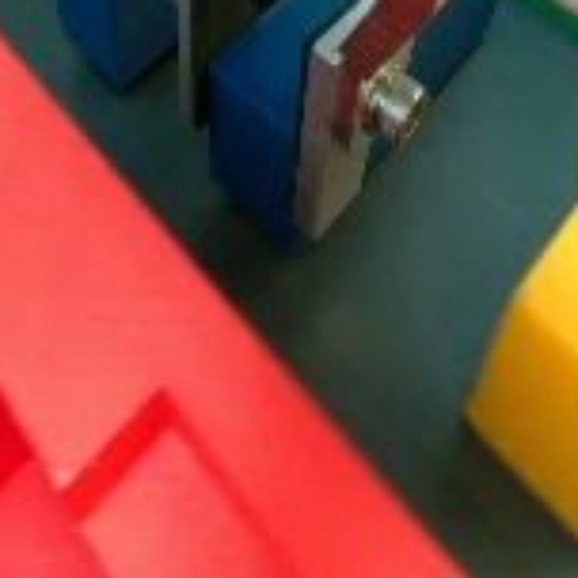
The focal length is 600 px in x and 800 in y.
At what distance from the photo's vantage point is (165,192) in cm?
16.7

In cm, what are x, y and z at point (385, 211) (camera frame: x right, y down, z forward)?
(2.6, -1.6, 16.8)

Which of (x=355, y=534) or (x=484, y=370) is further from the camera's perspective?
(x=484, y=370)

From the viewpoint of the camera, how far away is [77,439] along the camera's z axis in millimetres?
77

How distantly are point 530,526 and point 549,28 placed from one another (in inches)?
5.26

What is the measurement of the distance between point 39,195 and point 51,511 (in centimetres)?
5.2

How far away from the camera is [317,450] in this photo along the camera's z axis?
78 mm

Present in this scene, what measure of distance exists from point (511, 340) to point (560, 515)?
0.04m

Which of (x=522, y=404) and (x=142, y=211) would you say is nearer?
(x=142, y=211)

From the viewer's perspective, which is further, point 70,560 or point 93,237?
point 70,560

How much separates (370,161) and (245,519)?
0.10 meters

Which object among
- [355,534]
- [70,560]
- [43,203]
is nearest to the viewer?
[355,534]

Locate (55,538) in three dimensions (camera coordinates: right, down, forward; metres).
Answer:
(-0.047, 0.038, 0.116)

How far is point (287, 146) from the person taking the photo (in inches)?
5.56

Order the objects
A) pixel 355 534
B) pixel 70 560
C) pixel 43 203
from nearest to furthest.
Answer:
pixel 355 534
pixel 43 203
pixel 70 560

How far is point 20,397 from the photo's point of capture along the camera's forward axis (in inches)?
3.11

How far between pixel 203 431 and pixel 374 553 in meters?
0.02

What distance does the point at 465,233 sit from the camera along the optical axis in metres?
0.17

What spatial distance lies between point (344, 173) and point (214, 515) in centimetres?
7.2

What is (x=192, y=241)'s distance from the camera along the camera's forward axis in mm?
160

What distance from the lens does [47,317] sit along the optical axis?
85 millimetres

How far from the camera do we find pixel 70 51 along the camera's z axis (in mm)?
193

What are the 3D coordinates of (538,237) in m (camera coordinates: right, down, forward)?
(0.066, -0.010, 0.166)
